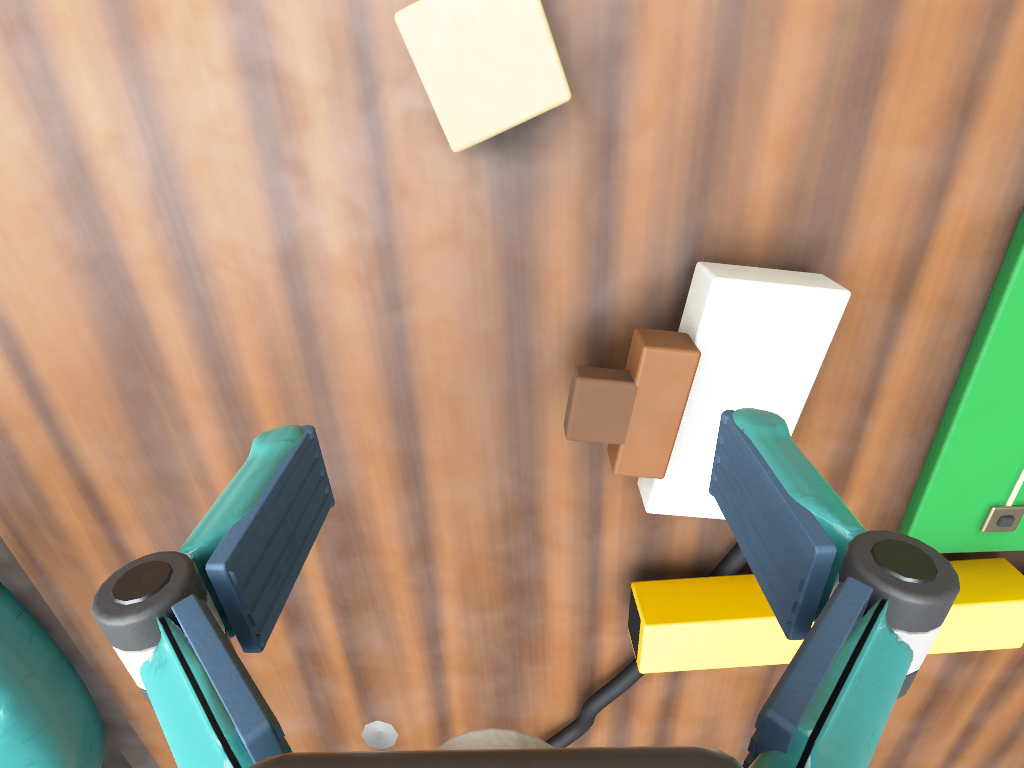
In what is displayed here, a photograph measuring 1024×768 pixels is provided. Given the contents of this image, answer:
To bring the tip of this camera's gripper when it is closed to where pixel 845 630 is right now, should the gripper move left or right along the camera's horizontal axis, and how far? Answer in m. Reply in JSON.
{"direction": "right", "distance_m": 0.045}

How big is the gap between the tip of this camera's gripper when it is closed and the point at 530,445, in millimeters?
179

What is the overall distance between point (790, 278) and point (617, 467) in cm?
11.4

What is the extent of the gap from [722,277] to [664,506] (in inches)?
4.86

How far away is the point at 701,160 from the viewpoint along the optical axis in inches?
9.40

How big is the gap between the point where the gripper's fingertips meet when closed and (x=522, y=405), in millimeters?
165

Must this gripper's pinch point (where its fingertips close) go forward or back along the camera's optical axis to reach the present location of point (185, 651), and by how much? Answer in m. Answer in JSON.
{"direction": "back", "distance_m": 0.057}

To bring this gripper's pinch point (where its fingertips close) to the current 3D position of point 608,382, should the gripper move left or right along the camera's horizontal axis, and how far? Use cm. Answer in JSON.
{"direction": "right", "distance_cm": 4.1}

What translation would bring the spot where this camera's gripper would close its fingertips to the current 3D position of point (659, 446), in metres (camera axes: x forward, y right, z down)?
(0.119, 0.068, 0.011)

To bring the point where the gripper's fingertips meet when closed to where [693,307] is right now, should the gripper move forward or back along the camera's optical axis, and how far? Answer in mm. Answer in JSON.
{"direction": "forward", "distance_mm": 110}

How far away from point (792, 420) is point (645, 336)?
86 millimetres

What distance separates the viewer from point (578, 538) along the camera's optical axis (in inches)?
13.70

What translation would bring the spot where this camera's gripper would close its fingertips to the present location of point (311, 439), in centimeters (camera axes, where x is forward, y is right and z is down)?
(-0.7, -4.9, -0.5)

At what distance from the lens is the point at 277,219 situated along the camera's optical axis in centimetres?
25.3

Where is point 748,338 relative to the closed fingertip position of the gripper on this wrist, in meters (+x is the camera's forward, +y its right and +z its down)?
(0.102, 0.102, -0.038)

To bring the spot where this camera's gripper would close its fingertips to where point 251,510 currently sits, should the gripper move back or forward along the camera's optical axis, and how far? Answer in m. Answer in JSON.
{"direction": "back", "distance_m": 0.031}

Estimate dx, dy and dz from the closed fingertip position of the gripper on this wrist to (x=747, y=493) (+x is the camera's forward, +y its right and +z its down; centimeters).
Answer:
(-2.2, 4.8, 0.5)

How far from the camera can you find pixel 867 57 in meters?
0.22

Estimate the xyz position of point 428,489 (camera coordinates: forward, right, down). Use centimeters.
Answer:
(33.0, -5.1, 6.4)

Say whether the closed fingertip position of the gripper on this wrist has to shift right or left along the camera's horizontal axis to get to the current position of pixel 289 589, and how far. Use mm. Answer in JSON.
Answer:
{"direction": "left", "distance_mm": 48}
